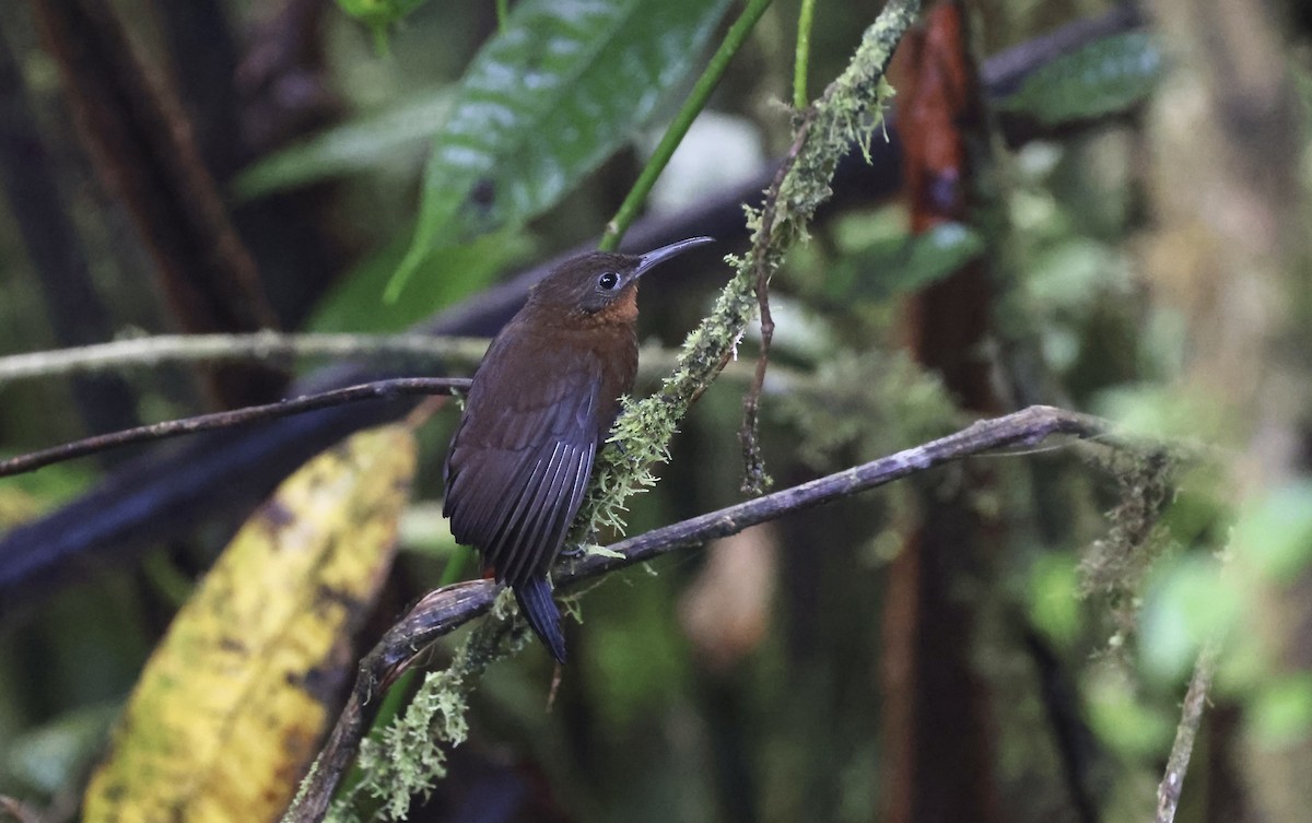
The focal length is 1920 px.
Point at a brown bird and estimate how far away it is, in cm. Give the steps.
Position in the image: (545, 422)
Endpoints: (498, 579), (599, 254)
Size in the image = √((599 − 498)² + (579 − 254)²) = 340 px
Real size ≈ 8.8 cm
Distance from the camera = focal length × real size ÷ size in the image = 1920 × 8.8 ÷ 340 = 49.7 cm
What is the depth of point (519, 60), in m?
0.55
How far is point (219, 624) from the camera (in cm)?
53.2
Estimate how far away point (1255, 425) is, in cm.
58.8
